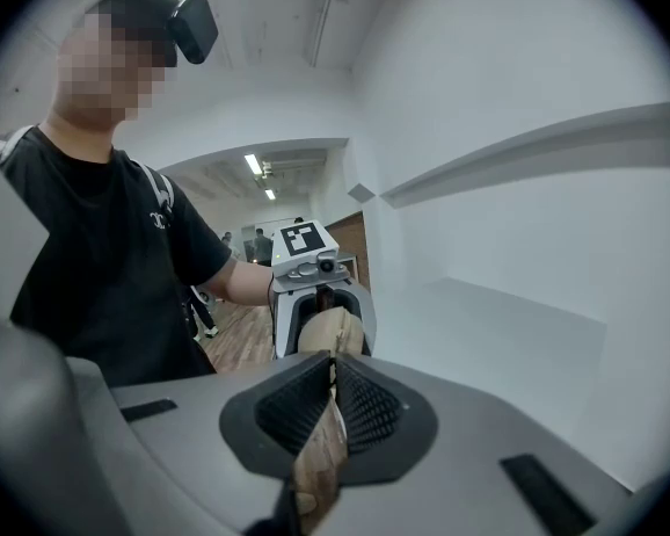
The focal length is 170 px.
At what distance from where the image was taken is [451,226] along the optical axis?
1.074m

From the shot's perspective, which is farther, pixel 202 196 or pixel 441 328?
pixel 202 196

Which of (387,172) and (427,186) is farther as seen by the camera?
(387,172)

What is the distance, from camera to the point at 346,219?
3.414m

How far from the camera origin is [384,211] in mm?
1704

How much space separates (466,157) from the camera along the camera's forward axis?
711 millimetres

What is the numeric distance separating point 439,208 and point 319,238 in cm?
126.4

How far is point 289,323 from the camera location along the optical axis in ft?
0.586

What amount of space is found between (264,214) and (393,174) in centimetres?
495.0

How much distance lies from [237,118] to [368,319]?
220.2 centimetres

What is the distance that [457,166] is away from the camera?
86.4 centimetres

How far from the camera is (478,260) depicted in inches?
35.85

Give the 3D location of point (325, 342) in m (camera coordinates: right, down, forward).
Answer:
(-0.008, 0.065, 0.144)

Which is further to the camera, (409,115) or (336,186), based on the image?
(336,186)

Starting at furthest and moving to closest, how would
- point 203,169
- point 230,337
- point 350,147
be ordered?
point 203,169 → point 230,337 → point 350,147

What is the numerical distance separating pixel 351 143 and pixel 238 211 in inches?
190.80

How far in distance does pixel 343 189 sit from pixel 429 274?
7.101 ft

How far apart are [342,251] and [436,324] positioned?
354.6 centimetres

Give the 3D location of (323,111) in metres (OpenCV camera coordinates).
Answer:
(-0.112, -1.677, 1.509)

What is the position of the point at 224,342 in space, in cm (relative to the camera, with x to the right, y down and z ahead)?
(-163.8, 111.1, 221.1)

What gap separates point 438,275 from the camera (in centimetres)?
128.1

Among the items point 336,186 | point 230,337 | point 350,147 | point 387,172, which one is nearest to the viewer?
point 387,172

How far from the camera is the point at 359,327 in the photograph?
0.155 m
